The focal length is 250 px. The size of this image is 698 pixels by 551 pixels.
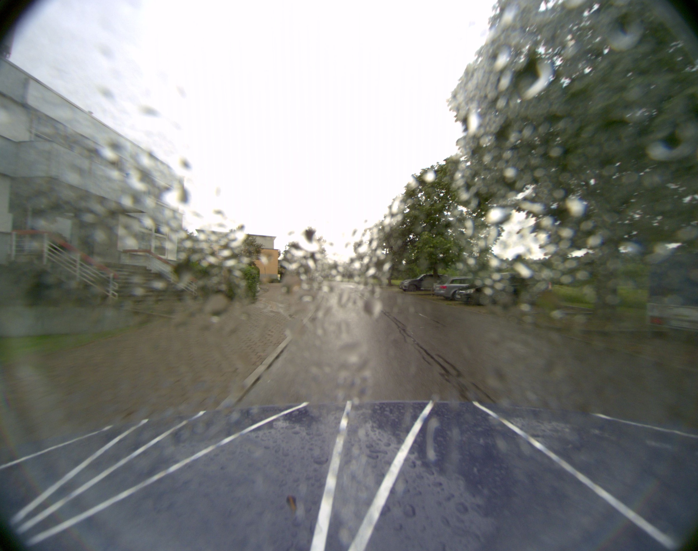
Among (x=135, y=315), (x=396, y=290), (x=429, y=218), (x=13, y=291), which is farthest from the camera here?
(x=396, y=290)

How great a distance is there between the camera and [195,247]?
3381 cm

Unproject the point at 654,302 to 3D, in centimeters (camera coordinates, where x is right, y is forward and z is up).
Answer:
(674, 544, -52)

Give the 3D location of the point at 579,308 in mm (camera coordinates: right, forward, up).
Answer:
(10229, 10935, -1334)

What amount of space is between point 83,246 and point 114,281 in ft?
24.4

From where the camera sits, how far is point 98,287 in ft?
28.4

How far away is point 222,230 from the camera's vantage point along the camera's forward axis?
50481 mm

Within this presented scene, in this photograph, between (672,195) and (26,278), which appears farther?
(26,278)

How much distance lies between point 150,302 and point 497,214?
1455 centimetres

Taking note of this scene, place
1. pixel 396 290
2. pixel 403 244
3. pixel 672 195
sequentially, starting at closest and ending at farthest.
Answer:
pixel 672 195 → pixel 403 244 → pixel 396 290

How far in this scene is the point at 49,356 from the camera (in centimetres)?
516

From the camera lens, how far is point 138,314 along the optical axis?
27.0 feet

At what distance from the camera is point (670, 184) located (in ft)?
12.9

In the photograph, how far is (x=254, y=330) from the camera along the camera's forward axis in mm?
7438

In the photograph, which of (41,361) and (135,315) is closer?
(41,361)

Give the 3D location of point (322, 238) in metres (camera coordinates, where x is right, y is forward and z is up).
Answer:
(-3.59, 31.61, 5.11)

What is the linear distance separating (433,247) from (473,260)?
8494 millimetres

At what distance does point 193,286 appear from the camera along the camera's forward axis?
1233 cm

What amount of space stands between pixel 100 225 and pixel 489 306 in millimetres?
20320

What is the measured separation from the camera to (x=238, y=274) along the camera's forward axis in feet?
44.3

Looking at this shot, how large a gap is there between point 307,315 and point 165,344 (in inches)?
201

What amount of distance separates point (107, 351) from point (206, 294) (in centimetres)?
766

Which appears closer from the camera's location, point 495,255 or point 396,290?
point 495,255
